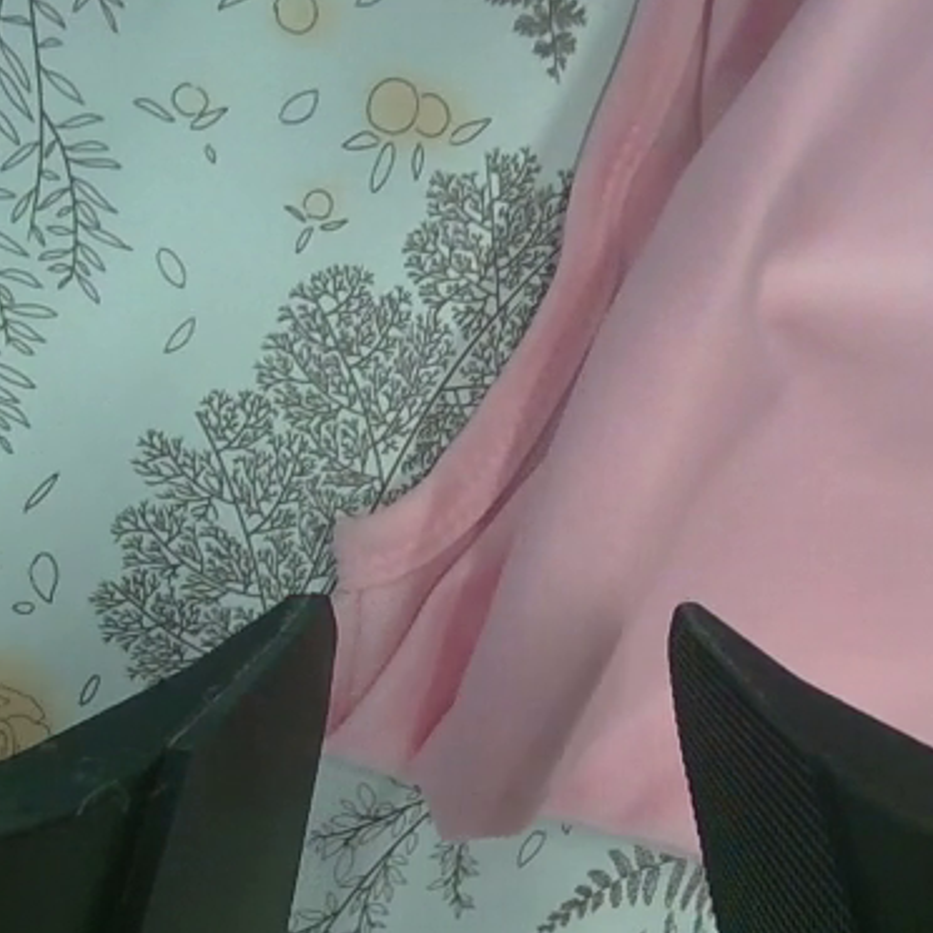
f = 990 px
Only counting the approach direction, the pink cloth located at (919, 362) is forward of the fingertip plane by 60 mm.
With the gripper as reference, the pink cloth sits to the right.
